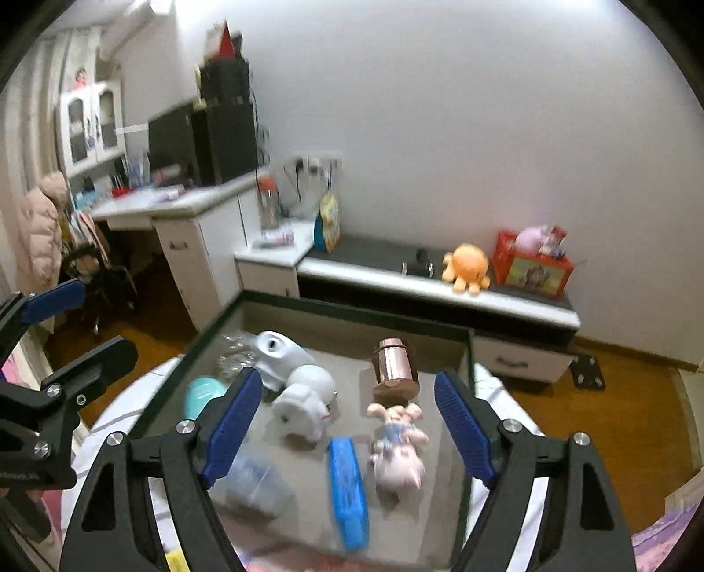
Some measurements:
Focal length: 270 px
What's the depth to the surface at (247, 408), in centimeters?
About 10 cm

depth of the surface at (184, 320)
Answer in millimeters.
About 1400 mm

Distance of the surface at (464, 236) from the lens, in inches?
About 44 in

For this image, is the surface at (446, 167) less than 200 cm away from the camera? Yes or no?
Yes

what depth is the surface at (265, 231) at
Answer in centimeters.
About 124 cm

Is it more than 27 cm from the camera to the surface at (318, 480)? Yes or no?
No

